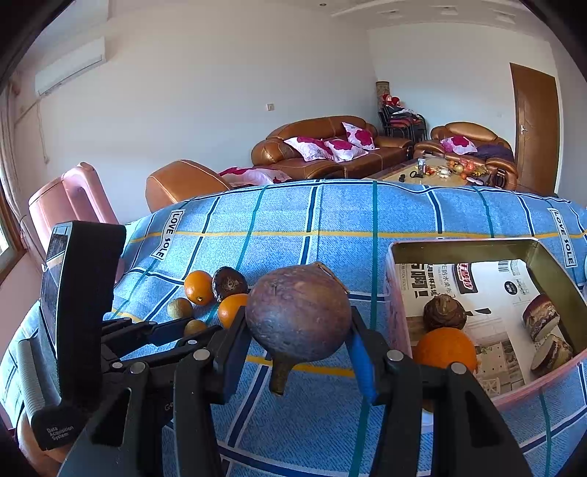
Prompt: Distance of the surface at (357,130) from the lens?
A: 12.1 ft B: 8.5 ft C: 5.9 ft
Response: B

Prompt: So which is further, the surface at (368,71) or the surface at (331,210)?
A: the surface at (368,71) B: the surface at (331,210)
Response: A

Prompt: Do you think the surface at (341,355) or the surface at (420,84) is closer to the camera?
A: the surface at (341,355) B: the surface at (420,84)
Response: A

Prompt: i need the depth for the surface at (123,256)
A: 2.3 ft B: 1.2 ft
Response: B

Prompt: Say how far the surface at (331,210) is from the surface at (357,130).
A: 9.5 ft B: 5.7 ft
Response: A

